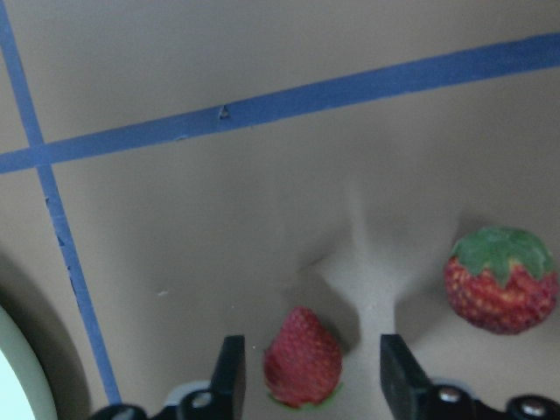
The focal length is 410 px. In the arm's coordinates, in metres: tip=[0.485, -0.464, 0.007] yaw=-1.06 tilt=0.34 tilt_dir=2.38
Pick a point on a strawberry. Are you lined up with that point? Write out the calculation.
Strawberry: at (500, 275)
Going straight down, the gripper lands at: (312, 357)
Error right in the image ≈ 0.060 m
Error up in the image ≈ 0.048 m
Image right, in the arm's axes = (cos(yaw), sin(yaw)) = (cos(-1.06), sin(-1.06)) = (0.489, -0.872)
Image up, in the arm's axes = (-sin(yaw), cos(yaw)) = (0.872, 0.489)
Move = error right * image right + error up * image up = 0.060 * (0.489, -0.872) + 0.048 * (0.872, 0.489) = (0.071, -0.029) m
New position = tip + move = (0.485, -0.464) + (0.071, -0.029) = (0.556, -0.493) m
Distance to move = sqrt(0.071^2 + (-0.029)^2) = 0.077 m
Lined up (within 0.02 m)? 0.077 >= 0.02, so no
